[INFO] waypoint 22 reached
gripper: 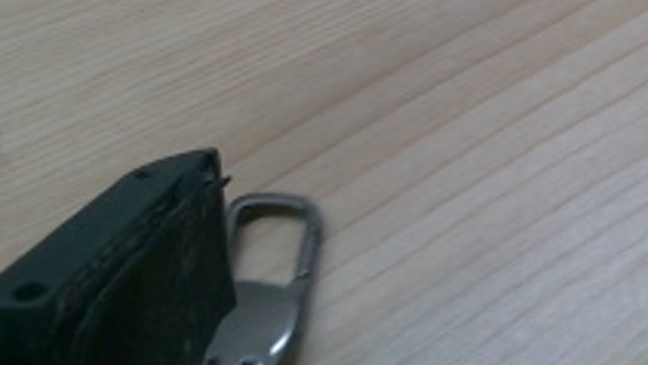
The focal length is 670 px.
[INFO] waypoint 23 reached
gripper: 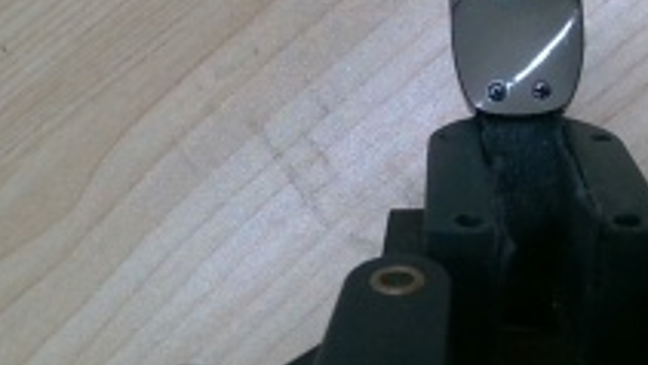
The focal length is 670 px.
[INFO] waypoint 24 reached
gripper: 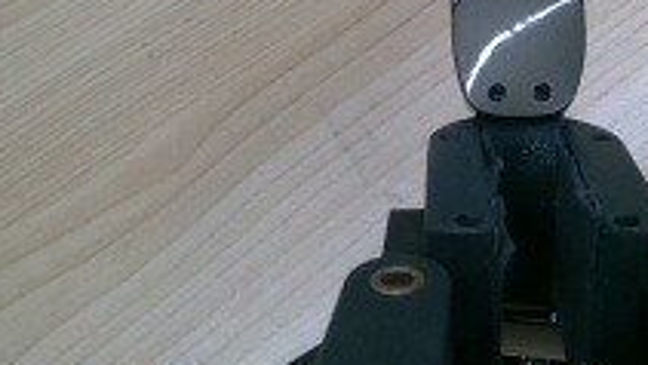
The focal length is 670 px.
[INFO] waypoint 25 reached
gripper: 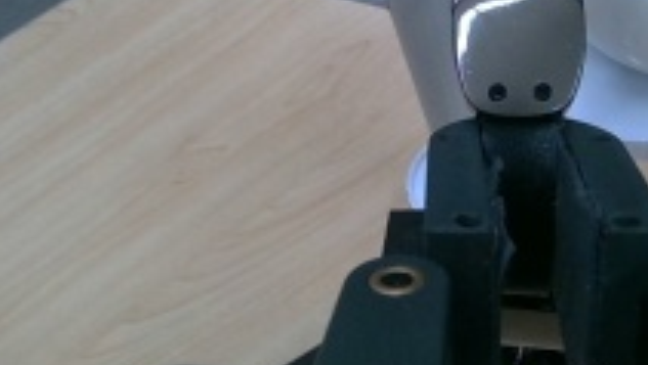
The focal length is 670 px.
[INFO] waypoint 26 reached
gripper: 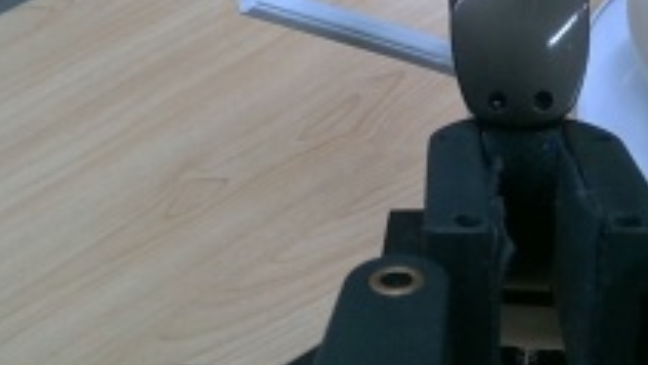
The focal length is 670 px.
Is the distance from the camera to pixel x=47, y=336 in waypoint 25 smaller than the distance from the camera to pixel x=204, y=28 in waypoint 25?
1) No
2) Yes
2)

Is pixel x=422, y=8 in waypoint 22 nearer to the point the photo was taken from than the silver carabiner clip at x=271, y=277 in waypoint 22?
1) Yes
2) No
2)

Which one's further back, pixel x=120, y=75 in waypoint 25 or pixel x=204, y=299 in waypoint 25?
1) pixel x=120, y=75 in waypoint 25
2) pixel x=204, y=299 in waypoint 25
1)

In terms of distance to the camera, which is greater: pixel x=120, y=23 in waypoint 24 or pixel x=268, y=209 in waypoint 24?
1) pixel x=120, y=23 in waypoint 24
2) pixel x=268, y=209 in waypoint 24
1)

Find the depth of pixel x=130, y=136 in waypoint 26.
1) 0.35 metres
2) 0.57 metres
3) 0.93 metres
1)

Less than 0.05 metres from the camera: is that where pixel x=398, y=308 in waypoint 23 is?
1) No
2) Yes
1)

